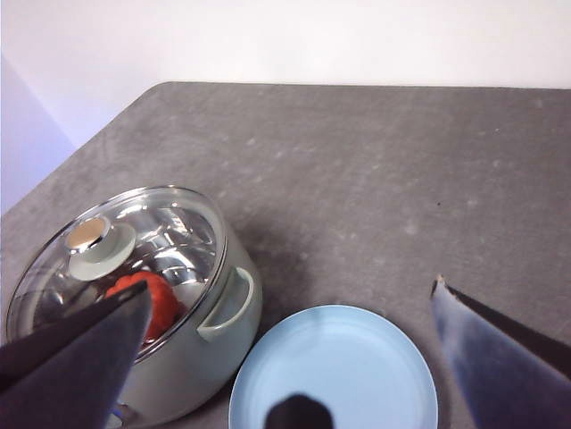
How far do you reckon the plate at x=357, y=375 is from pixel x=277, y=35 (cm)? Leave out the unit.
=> 66.6
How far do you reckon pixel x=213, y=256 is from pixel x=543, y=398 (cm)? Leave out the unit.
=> 45.1
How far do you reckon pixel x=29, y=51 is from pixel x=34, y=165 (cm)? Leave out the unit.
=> 37.7
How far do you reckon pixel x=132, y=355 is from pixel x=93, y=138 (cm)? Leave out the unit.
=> 96.2
